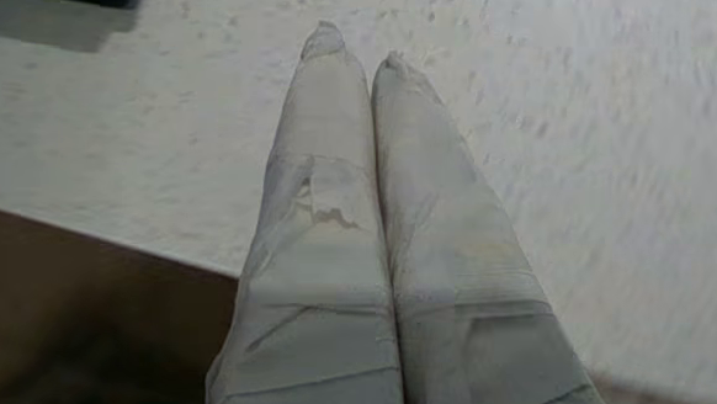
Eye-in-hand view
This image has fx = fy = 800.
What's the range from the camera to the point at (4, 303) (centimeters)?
about 120.8 cm
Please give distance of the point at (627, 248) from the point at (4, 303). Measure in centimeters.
about 113.3 cm
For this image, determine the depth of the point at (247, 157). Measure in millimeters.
about 323 mm
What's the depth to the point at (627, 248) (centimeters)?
about 29.4 cm
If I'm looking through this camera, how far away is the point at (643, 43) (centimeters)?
about 29.2 cm
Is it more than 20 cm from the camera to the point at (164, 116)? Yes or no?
yes
